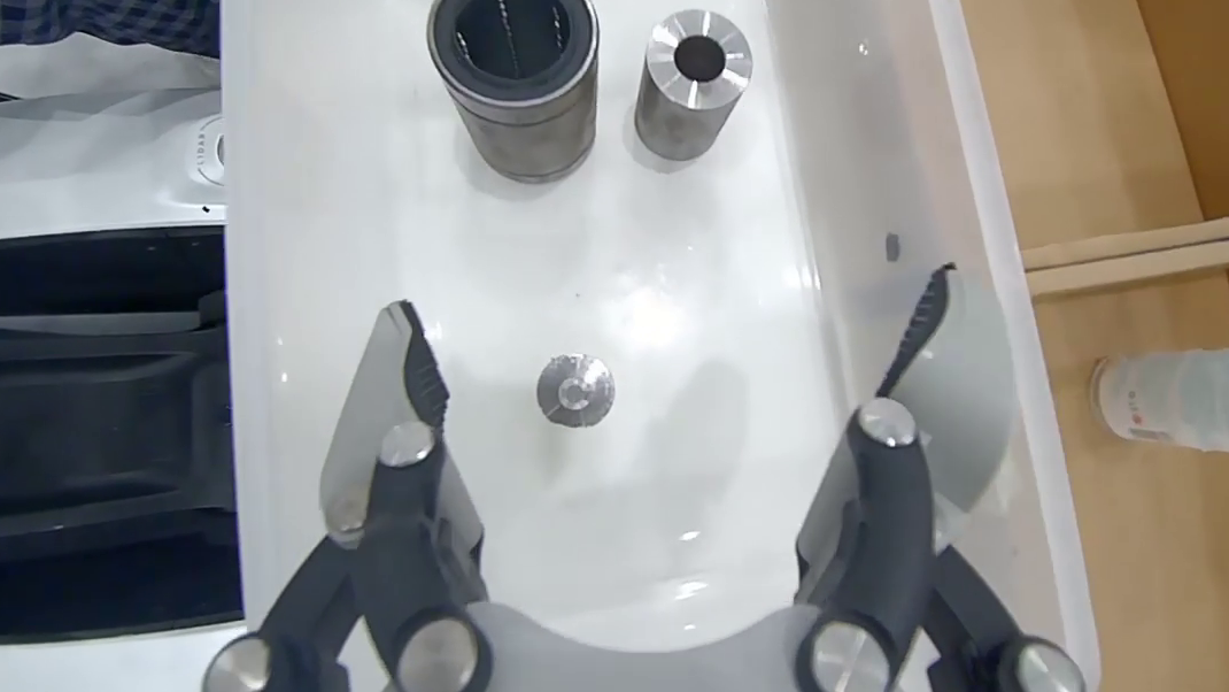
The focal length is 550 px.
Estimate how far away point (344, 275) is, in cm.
21.0
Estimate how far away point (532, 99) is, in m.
0.16
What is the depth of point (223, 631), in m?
0.39
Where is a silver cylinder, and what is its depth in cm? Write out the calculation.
Pixel: (701, 66)
Edge pixels: (644, 68), (735, 102)
Span in pixels = sqrt((735 - 644)^2 + (102 - 68)^2) = 97 px
Physical span ≈ 3.4 cm
Distance from the camera = focal length * physical span / span in pixels = 550 * 3.4 / 97 = 19.3 cm
